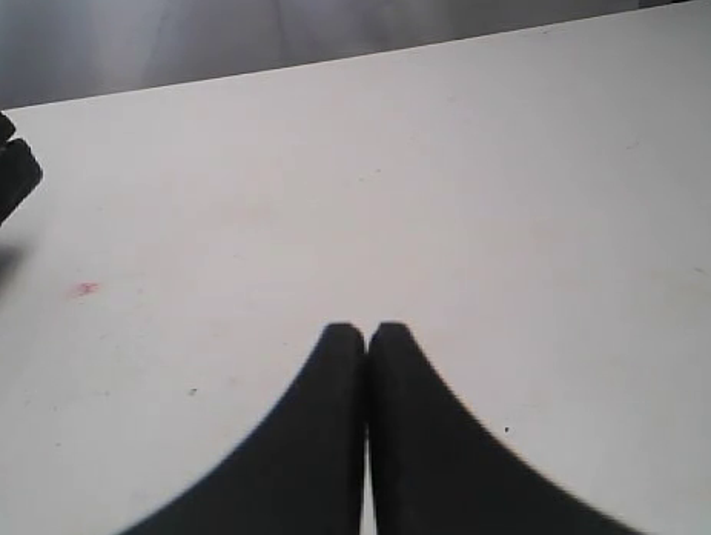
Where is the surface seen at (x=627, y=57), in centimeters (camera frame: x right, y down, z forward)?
(22.2, -17.1, 60.9)

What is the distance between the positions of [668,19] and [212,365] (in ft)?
1.67

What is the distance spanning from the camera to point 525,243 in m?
0.44

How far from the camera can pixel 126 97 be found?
0.70m

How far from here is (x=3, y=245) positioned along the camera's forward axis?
0.53 metres

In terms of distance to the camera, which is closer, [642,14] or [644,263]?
[644,263]

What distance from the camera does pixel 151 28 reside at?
885 mm

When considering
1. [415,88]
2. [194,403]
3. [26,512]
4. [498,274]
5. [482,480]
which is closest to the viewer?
[482,480]

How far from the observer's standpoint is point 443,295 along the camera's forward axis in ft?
1.35

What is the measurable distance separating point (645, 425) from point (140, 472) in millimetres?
223

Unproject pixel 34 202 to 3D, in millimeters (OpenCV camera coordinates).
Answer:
(-240, -49, 568)

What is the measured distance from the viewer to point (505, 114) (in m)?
0.56

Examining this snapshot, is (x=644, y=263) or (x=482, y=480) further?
(x=644, y=263)

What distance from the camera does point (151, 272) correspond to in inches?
18.64

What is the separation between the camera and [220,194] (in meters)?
0.54

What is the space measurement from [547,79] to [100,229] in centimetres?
36.2

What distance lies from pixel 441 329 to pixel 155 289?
178mm

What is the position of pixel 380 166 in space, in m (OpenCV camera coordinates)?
(0.017, -0.071, 0.533)

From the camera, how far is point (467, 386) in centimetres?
36.1

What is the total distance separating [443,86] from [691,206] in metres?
0.24

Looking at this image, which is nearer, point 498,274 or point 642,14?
point 498,274

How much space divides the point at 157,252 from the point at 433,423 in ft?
1.40

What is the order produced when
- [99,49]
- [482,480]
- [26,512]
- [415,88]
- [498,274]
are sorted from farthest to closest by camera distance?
1. [99,49]
2. [415,88]
3. [498,274]
4. [26,512]
5. [482,480]
